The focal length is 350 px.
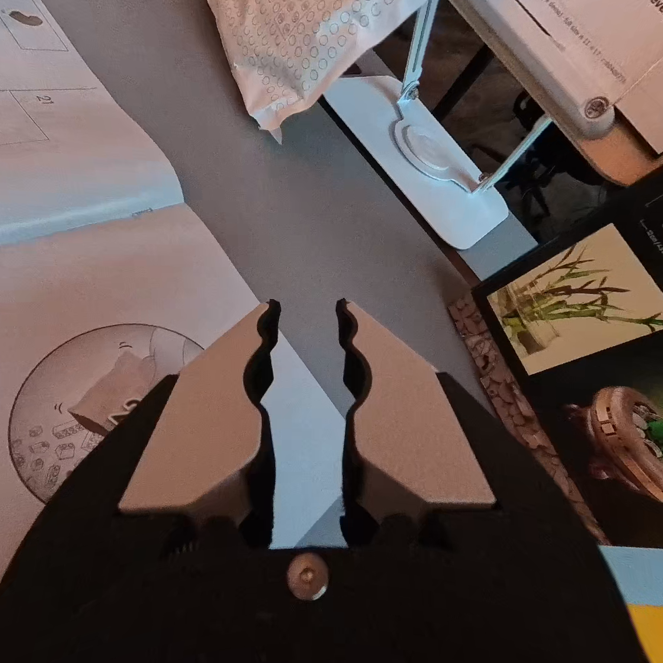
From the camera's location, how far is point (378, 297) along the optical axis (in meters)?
0.27

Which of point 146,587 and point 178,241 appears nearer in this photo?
point 146,587

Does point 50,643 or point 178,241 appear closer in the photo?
point 50,643

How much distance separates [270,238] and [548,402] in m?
0.22

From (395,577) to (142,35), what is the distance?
370 millimetres

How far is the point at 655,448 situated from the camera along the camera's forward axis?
205mm

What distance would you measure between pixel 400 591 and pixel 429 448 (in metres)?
0.03

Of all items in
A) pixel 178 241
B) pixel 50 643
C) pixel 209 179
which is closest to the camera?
pixel 50 643

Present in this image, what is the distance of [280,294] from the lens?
0.730ft

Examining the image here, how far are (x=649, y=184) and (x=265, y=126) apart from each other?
0.800 feet

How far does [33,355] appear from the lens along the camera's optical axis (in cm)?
14.5

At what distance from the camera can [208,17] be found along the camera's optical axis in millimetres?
312

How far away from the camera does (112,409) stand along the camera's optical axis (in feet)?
0.49

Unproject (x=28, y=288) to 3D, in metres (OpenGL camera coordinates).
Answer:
(-0.141, 0.020, -0.154)

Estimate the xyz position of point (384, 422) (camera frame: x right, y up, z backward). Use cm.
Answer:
(1.2, -2.1, -8.1)

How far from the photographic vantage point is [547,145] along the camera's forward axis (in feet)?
6.02

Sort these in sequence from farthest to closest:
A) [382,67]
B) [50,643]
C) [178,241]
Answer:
[382,67] → [178,241] → [50,643]

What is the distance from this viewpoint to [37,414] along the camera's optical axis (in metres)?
0.14

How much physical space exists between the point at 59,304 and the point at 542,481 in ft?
0.64

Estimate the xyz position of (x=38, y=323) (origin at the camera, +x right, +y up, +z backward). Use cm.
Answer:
(-13.3, 0.3, -15.1)

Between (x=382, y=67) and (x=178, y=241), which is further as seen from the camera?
(x=382, y=67)

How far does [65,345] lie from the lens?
0.499 ft

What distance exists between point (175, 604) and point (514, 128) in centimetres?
369.2
